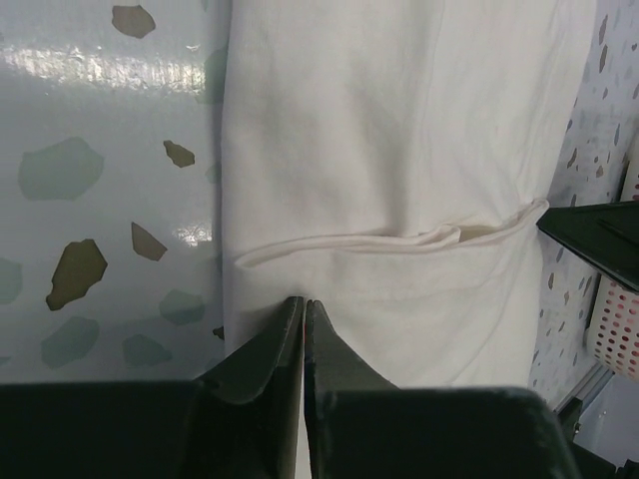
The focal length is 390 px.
Q: How far away does the spot at [224, 160] sit from the point where this was shot, in cm? Roughly is fine. Return JSON.
A: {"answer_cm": 12}
Q: How far back from the lens is the spot at [498, 100], in cm? Roughly is fine. Return JSON.
A: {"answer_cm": 21}
Q: Kindly provide the distance between the spot at [588, 308] and the spot at [275, 215]. Answer in cm. Roughly is fine. Return JSON.
A: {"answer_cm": 48}
Q: Determine whether the spot at [275, 215] or the spot at [142, 73] is closer to the camera. Return JSON.
A: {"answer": "spot at [142, 73]"}
Q: please estimate depth for the spot at [588, 308]
Answer in cm. Roughly is fine. Return JSON.
A: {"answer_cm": 47}
